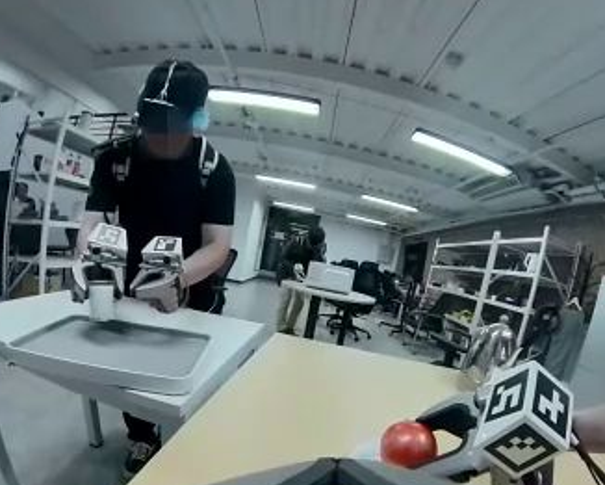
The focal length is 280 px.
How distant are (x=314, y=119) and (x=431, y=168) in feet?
6.427

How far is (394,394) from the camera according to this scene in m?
0.556

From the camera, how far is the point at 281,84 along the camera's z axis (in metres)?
3.067

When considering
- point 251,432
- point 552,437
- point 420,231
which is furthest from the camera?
point 420,231

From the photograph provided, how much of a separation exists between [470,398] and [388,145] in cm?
419.4

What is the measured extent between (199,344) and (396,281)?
519.1cm

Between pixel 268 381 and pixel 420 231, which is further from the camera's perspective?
pixel 420 231

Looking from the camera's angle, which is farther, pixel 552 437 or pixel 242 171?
pixel 242 171

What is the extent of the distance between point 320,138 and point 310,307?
275.8 centimetres

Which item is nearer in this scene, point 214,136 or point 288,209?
point 214,136

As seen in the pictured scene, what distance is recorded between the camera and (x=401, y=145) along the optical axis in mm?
3894

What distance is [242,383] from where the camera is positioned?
505 mm

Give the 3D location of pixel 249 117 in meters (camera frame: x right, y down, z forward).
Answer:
(-0.640, -1.522, 3.456)

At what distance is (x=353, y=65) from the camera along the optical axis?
8.301 feet

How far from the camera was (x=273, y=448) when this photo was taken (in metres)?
0.322

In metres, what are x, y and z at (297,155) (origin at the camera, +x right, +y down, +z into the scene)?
(-0.090, -1.545, 5.090)

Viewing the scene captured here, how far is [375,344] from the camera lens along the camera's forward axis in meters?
3.667

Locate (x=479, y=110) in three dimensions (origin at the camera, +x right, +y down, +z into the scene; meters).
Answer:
(1.682, -1.404, 2.495)

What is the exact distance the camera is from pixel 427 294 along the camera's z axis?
4643mm

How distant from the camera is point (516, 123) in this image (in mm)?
2440

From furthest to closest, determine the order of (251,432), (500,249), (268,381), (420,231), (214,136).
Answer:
(420,231)
(214,136)
(500,249)
(268,381)
(251,432)

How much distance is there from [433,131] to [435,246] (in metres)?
2.372

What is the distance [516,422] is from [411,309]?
4990 millimetres
